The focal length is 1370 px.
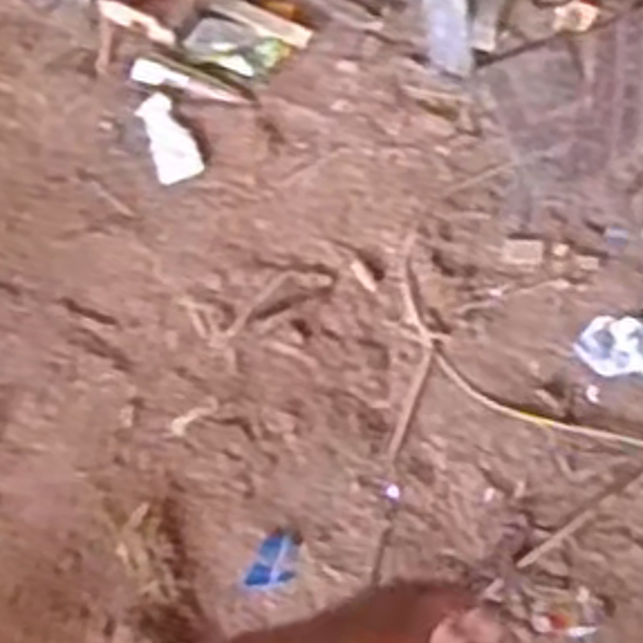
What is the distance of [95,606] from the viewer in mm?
1659

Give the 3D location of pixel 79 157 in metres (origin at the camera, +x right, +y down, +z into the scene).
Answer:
(-0.345, -0.234, 2.037)

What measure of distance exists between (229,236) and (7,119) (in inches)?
15.62

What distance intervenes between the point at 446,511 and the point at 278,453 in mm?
228

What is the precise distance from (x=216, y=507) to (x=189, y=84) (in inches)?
25.49

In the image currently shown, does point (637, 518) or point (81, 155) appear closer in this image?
point (637, 518)

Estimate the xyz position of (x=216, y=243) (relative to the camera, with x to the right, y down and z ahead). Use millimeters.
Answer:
(-143, -107, 1919)

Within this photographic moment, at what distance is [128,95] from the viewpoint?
81.39 inches

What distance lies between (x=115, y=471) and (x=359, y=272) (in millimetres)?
429

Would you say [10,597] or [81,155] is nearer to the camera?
[10,597]

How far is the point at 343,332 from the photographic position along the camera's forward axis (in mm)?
1852

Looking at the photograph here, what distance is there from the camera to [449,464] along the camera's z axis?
5.826 ft

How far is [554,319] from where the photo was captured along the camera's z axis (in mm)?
1866

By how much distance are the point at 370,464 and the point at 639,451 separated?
35.3 centimetres

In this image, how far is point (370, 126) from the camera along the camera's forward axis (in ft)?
6.547

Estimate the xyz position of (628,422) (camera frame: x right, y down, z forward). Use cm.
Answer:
(40.6, 13.3, 177.8)

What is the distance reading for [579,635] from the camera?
1.646m

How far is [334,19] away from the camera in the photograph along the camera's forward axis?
2.108 meters

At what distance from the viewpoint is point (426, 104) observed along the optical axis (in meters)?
2.013

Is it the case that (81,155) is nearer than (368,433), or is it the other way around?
(368,433)

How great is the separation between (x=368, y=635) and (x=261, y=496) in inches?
42.87
